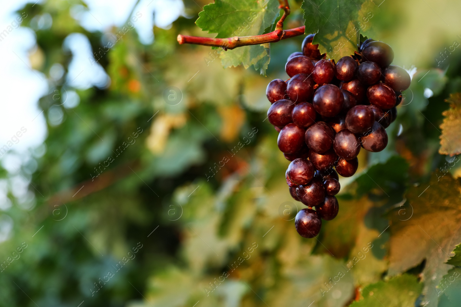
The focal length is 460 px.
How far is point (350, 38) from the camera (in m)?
0.321
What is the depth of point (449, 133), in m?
0.366
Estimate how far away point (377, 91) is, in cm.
30.6
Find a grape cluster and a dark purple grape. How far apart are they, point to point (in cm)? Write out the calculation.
Grape cluster: pixel (332, 121), depth ≈ 31.2 cm
Dark purple grape: pixel (328, 100), depth ≈ 28.7 cm
Offset across the image ≈ 1.4 cm
Depth offset = 31.2 - 28.7 = 2.5 cm
Distance = √(offset across the image² + depth offset²) = √(1.4² + 2.5²) = 2.9 cm
